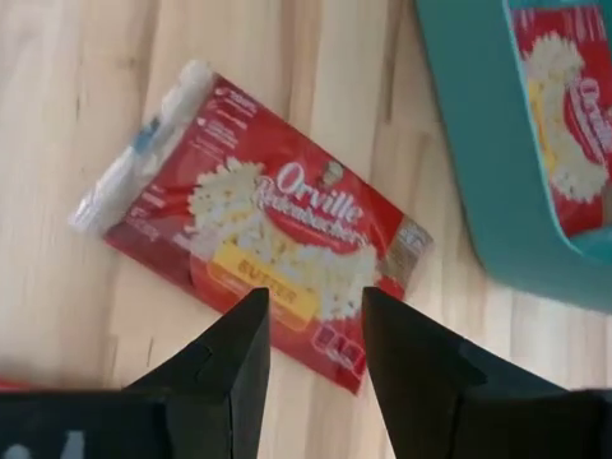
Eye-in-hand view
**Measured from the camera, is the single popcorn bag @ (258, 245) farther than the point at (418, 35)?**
no

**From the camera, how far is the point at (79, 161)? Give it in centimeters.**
Around 19.5 centimeters.

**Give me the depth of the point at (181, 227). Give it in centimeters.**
Somewhere near 20.0 centimeters.

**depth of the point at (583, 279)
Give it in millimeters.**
Its depth is about 198 millimeters.

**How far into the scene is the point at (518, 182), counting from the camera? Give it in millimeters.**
Approximately 216 millimeters.

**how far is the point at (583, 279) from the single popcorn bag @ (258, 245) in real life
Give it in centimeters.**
About 15.6 centimeters apart.

